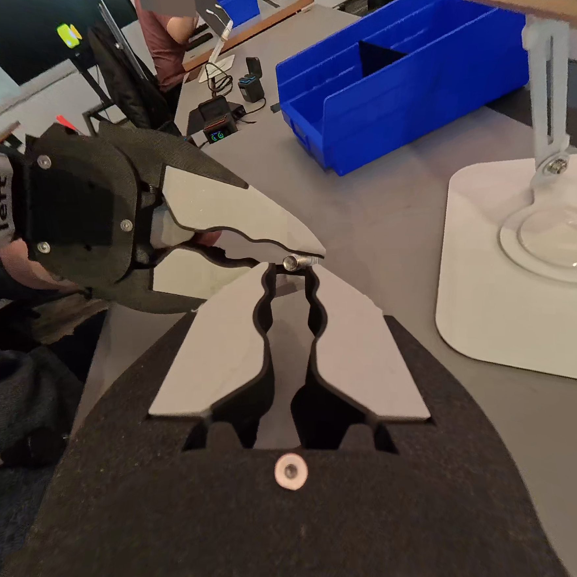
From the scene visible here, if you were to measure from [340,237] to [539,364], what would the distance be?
0.651ft

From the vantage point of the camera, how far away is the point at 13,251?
0.29 meters

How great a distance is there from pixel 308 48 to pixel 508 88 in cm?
28.6

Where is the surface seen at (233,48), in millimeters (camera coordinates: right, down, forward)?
(-288, -1247, 1384)

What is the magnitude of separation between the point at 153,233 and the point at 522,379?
0.25m

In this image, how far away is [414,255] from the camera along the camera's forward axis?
0.835 ft

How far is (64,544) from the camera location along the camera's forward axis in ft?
0.13

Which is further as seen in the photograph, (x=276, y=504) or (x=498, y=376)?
(x=498, y=376)

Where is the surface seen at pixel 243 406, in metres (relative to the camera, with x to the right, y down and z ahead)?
(-0.012, 0.030, 0.068)

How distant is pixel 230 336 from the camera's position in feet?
0.27

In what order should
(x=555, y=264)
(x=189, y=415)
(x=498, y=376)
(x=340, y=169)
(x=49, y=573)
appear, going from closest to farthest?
(x=49, y=573)
(x=189, y=415)
(x=498, y=376)
(x=555, y=264)
(x=340, y=169)

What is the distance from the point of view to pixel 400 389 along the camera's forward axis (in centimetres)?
6.8

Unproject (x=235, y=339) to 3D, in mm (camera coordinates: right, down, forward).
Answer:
(-17, 16, 82)

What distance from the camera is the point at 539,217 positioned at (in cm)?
22.0

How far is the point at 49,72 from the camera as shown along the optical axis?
11.376ft

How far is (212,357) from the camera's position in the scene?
7.6cm

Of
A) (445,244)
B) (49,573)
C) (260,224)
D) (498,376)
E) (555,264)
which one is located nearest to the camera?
(49,573)

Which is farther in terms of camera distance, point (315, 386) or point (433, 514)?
point (315, 386)

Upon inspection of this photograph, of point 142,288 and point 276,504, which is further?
point 142,288

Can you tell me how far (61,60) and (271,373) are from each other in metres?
4.14

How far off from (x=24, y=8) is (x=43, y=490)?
158.82 inches

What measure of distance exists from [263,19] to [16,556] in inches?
77.74

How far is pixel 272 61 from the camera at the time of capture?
1.00m
